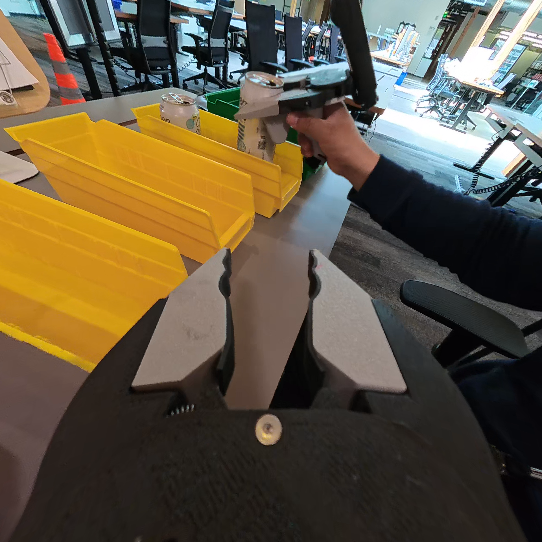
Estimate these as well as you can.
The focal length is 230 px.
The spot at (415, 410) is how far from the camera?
5.7 centimetres
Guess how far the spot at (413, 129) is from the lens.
426.7 centimetres
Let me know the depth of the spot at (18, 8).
421.9 centimetres
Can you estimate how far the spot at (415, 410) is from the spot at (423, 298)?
47.9 centimetres
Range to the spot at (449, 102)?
486.6 centimetres
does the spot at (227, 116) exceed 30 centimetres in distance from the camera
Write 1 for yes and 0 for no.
1
